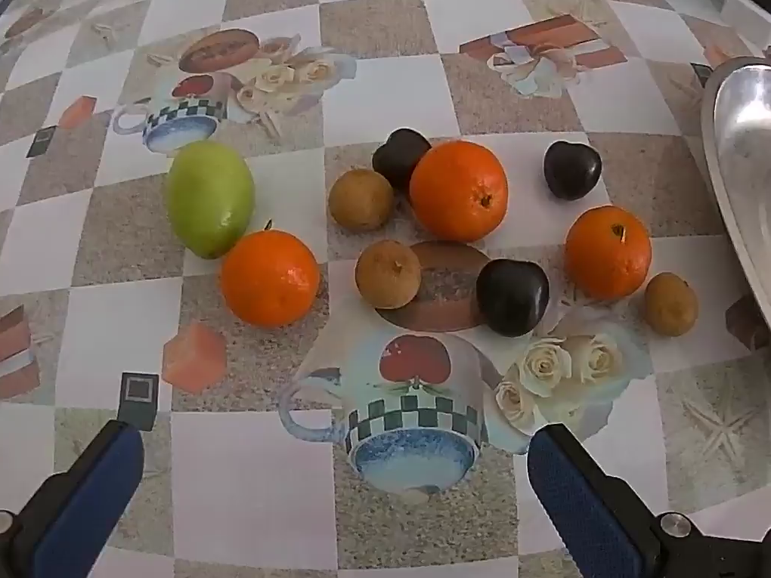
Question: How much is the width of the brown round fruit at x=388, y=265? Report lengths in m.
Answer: 0.024

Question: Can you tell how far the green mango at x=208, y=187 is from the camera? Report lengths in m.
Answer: 0.177

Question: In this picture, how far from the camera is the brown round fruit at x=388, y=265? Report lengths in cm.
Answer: 16.6

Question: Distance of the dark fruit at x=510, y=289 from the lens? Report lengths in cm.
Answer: 15.8

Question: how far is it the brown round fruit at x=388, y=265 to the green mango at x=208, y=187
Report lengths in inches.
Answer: 3.0

